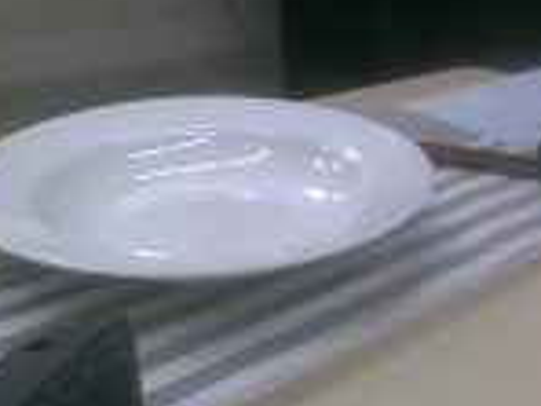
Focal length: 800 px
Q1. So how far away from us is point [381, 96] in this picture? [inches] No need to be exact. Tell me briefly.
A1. Seen from the camera, point [381, 96] lies at a depth of 27 inches.

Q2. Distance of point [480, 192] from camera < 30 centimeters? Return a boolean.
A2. False

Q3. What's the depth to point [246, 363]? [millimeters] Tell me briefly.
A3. Point [246, 363] is at a depth of 301 millimeters.

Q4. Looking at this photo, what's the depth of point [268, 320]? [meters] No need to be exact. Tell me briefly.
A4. Looking through the camera, point [268, 320] is about 0.33 meters away.

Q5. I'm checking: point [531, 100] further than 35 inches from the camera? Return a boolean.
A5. False

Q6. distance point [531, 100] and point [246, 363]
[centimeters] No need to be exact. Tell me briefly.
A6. A string stretched from point [531, 100] to point [246, 363] would measure 41 centimeters.

